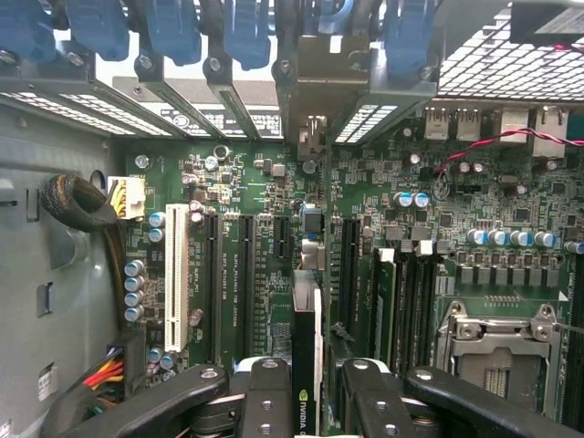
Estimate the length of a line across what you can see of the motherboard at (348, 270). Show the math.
True span ≈ 27.2 cm
Opposite edges: (127, 282), (576, 259)
Span in pixels = √((576 − 127)² + (282 − 259)²) = 450 px
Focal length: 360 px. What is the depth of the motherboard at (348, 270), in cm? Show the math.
Depth = focal length × true span ÷ span in pixels = 360 × 27.2 ÷ 450 = 21.8 cm
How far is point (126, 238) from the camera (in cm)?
21.7
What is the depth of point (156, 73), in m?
0.10
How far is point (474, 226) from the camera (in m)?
0.21
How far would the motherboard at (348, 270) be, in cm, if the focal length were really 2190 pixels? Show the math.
Depth = focal length × true span ÷ span in pixels = 2190 × 27.2 ÷ 450 = 132.4 cm
